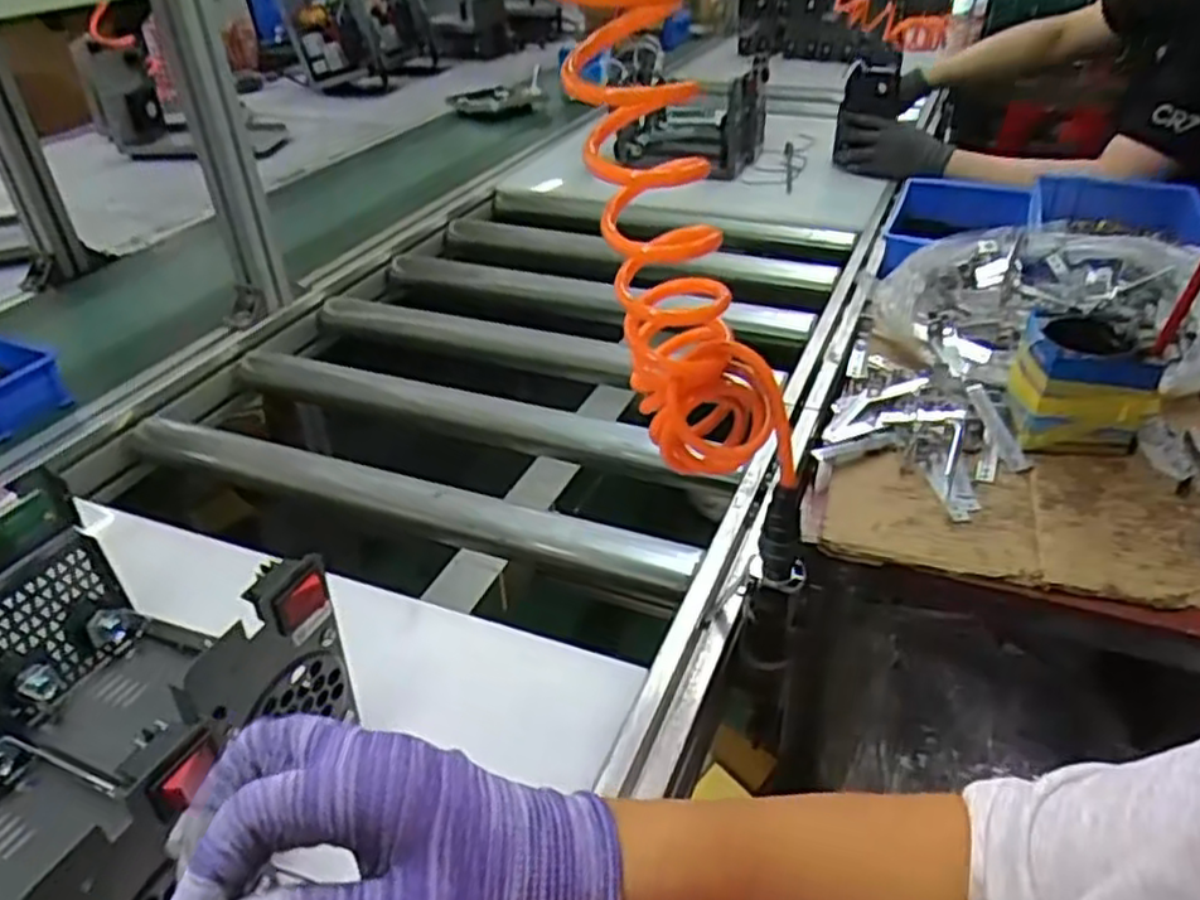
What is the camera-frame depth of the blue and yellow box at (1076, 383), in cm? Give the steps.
Edge pixels: (1008, 376), (1162, 376)
Physical size across the view: about 14.6 cm
Apparent size = 1162 - 1008 = 154 px
Focal length: about 860 px
Depth = focal length * physical size / apparent size = 860 * 14.6 / 154 = 81.5 cm
